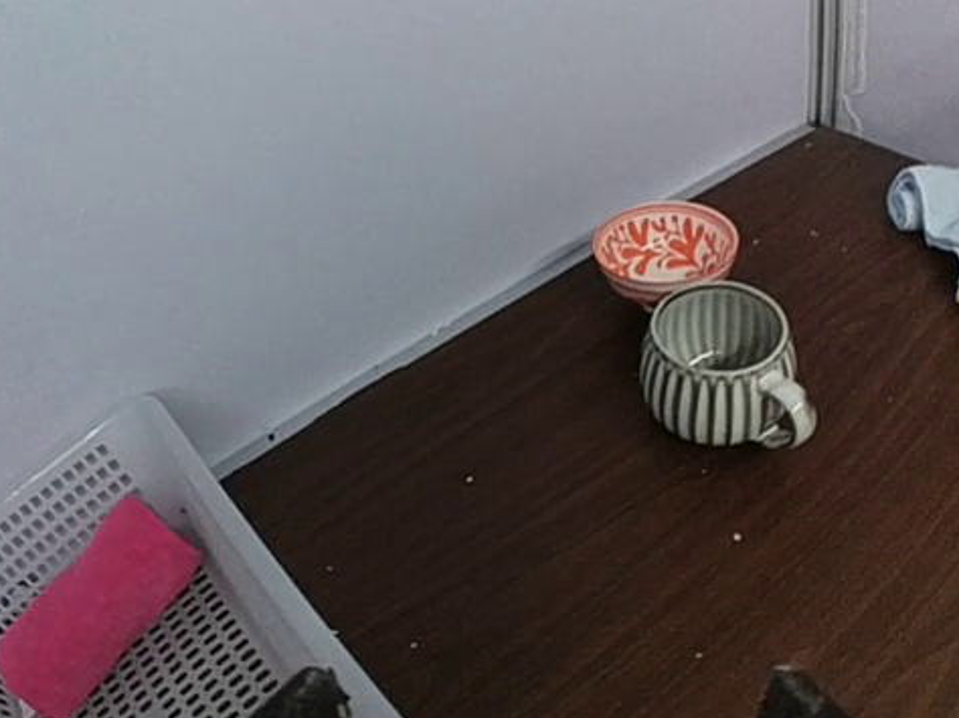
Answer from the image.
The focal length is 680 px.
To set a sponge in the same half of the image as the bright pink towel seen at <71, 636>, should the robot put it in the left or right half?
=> Left.
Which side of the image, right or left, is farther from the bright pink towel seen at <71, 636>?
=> Right.
